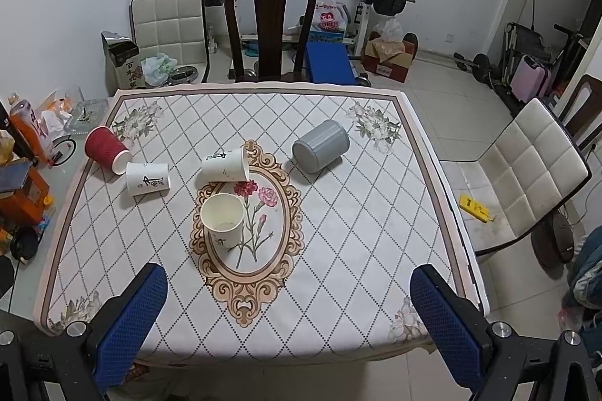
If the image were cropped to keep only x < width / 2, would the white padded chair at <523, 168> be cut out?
yes
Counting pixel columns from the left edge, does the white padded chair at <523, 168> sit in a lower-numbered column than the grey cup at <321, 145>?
no
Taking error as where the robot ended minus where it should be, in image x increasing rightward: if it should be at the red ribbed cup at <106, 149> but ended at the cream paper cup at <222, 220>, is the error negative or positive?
positive
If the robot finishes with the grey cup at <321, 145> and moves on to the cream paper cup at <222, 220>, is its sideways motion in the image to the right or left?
left
